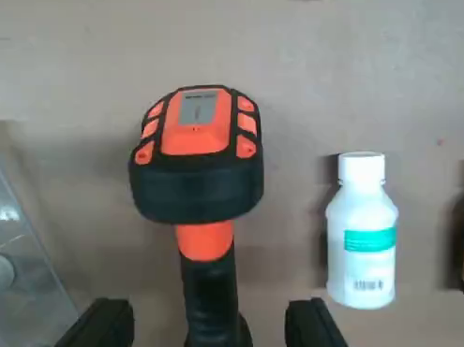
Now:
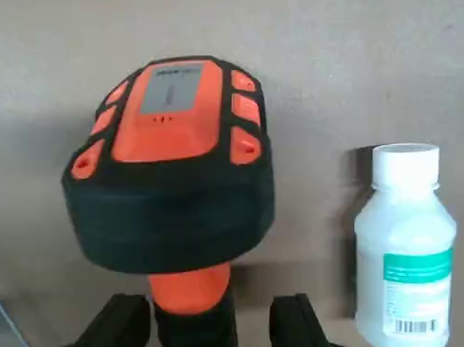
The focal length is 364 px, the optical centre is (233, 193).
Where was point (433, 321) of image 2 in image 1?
[380, 281]
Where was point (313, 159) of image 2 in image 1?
[296, 162]
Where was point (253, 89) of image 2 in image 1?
[252, 110]
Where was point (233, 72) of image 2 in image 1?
[239, 97]
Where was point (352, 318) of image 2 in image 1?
[325, 286]
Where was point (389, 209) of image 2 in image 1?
[348, 198]
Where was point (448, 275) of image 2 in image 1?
[392, 247]
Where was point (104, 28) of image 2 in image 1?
[146, 65]
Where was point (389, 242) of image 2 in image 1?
[349, 222]
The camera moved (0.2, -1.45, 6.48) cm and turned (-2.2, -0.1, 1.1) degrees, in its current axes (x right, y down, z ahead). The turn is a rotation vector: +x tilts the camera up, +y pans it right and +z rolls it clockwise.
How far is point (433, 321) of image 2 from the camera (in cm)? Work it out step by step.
Match in image 1: (380, 281)
Lens distortion: small
Without the rotation = (380, 281) rotated by (2.2, 0.1, -1.1) degrees = (381, 264)
Disparity in y = 264 - 321 = -57 px
Pixels from centre = 264 - 193 = 71 px
Depth = (focal length × move down - pixels from centre × move ahead) / disparity = (364 × (-1.45) - 71 × 6.48) / (-57) = (-527.8 - 460.08) / (-57) = -987.88 / (-57) = 17.3 cm
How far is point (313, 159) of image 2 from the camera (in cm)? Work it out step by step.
Match in image 1: (296, 162)
Lens distortion: small
Without the rotation = (296, 162) rotated by (2.2, 0.1, -1.1) degrees = (296, 147)
Disparity in x = 296 - 313 = -17 px
Pixels from centre = 296 - 233 = 63 px
Depth = (focal length × move right - pixels from centre × move ahead) / disparity = (364 × 0.2 - 63 × 6.48) / (-17) = (72.8 - 408.24) / (-17) = -335.44 / (-17) = 19.7 cm
